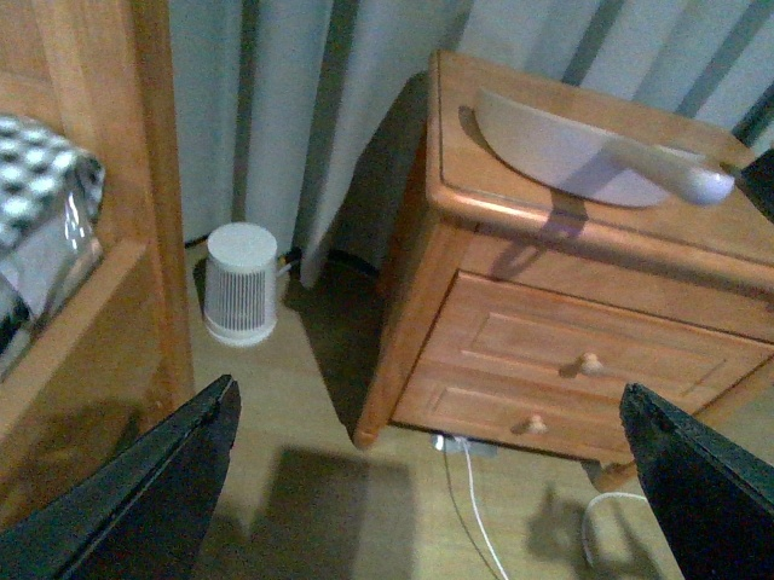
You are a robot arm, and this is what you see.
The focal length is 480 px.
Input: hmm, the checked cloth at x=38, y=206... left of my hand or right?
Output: left
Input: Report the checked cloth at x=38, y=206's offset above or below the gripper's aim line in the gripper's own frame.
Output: down: 3.3 centimeters
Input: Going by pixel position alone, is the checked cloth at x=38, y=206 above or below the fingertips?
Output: above
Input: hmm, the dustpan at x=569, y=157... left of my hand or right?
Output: right
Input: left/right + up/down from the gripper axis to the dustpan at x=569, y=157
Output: right: 15.0 centimeters; down: 3.4 centimeters
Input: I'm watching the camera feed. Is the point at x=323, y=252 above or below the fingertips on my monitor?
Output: above
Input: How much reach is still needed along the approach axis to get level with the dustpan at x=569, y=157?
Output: 34.2 centimeters
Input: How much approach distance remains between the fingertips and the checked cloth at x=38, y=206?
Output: 21.7 centimeters
